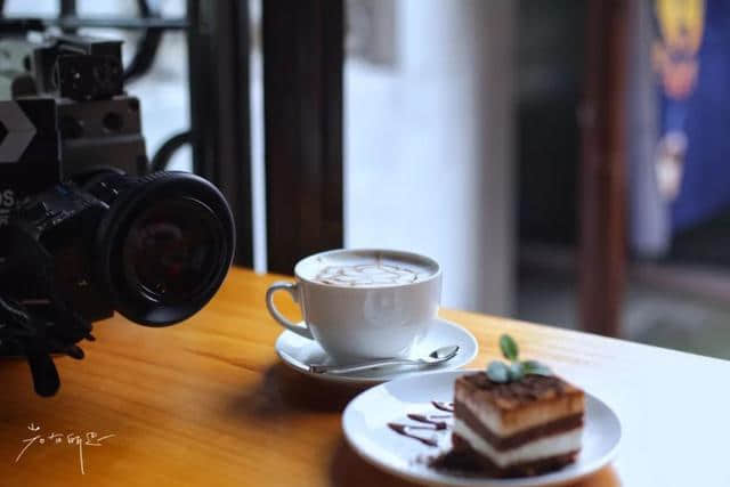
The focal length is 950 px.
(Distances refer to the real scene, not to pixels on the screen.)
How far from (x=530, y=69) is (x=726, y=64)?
0.62m

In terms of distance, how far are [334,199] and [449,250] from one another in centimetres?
128

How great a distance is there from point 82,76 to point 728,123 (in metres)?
2.05

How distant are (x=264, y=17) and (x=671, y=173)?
1.74 meters

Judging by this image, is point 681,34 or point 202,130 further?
point 681,34

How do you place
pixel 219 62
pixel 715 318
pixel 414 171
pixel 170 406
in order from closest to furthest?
pixel 170 406 < pixel 219 62 < pixel 414 171 < pixel 715 318

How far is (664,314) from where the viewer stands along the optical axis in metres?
2.75

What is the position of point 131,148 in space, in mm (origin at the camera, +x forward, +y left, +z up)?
(851, 210, 85)

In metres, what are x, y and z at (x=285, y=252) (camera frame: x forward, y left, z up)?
(1.11, 0.09, -0.01)

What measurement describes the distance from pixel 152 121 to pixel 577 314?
152cm

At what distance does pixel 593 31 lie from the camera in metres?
2.31

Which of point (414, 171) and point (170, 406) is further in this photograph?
point (414, 171)

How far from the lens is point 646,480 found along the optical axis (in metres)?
0.56

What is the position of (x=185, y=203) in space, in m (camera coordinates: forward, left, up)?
(0.69, 0.13, 0.03)

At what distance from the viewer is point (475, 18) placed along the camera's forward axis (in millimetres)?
2350

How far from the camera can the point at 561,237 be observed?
2992 mm

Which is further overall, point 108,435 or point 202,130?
point 202,130

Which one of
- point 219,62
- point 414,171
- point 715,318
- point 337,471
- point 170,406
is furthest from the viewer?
point 715,318

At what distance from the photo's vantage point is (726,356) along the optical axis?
2432 mm

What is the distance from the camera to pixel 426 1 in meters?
2.13

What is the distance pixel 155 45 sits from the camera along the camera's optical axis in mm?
1144

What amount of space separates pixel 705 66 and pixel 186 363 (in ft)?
6.66

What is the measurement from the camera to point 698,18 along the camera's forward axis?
240 cm
